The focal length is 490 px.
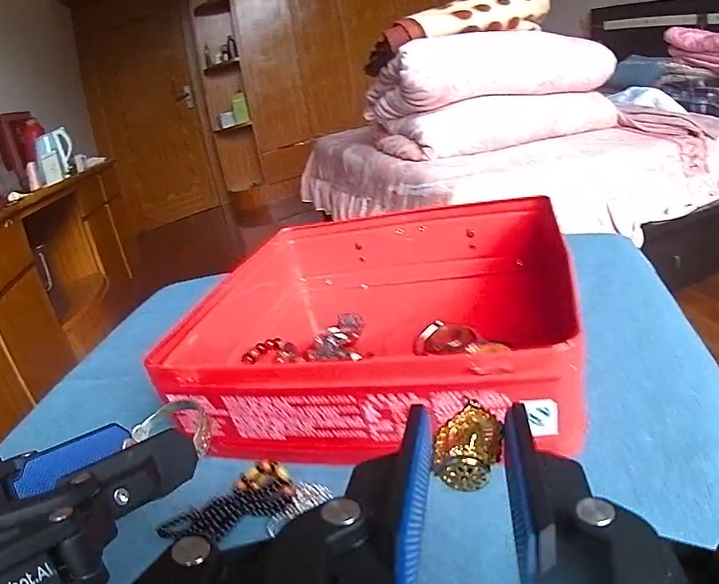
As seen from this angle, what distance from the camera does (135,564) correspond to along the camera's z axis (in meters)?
0.217

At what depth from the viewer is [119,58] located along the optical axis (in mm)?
3305

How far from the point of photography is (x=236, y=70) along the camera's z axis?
10.825 ft

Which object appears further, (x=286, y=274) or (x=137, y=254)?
(x=137, y=254)

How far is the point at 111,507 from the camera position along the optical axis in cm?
12.2

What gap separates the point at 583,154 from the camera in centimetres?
105.7

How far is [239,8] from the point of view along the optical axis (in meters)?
2.965

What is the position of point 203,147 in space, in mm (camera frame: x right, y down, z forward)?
(-1307, -1149, 3727)

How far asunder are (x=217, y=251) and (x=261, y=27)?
63.65 inches

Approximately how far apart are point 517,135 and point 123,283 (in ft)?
6.081

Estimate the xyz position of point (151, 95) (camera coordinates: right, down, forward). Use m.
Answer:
(-1.750, -1.544, 3.485)

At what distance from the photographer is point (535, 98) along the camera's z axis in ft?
3.893

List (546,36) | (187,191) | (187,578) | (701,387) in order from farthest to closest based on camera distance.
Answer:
1. (187,191)
2. (546,36)
3. (701,387)
4. (187,578)

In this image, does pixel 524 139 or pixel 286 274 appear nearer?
pixel 286 274

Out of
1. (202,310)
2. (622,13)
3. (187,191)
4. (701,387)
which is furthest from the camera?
(187,191)

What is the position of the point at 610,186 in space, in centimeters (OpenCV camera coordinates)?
(57.7, -25.4, 101.9)

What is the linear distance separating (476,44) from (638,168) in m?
0.517

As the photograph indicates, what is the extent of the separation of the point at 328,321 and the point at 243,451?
172 millimetres

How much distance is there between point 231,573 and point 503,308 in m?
0.324

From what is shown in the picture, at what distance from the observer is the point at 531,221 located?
39.0cm

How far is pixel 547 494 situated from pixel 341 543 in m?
0.037

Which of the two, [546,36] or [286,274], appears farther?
[546,36]

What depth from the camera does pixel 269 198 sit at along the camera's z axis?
350.8 centimetres
